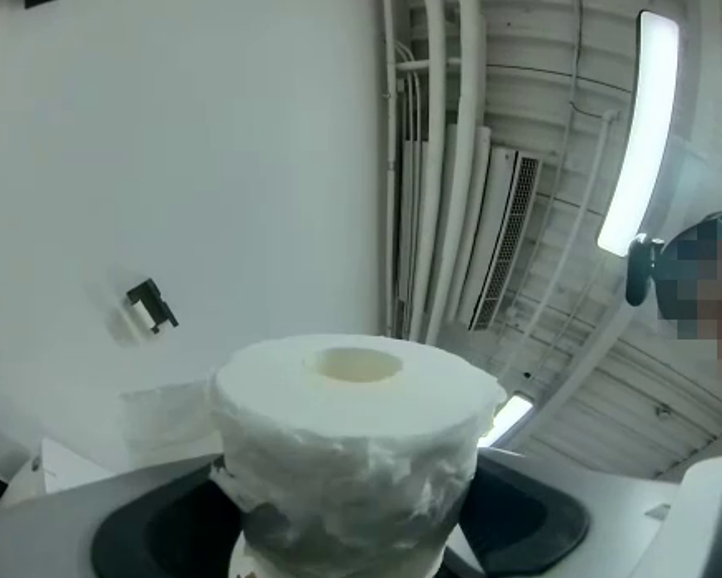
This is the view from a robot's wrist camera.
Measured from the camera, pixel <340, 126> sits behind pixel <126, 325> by 0.58 metres.
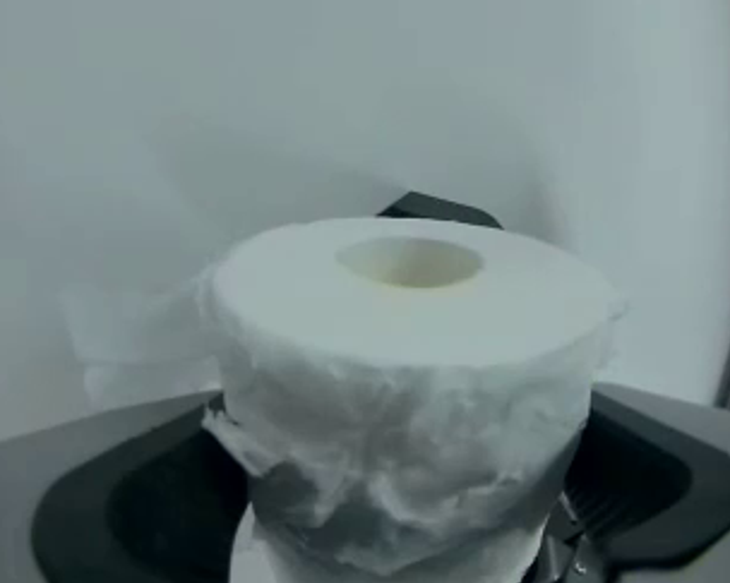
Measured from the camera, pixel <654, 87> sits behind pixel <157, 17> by 0.24 metres.
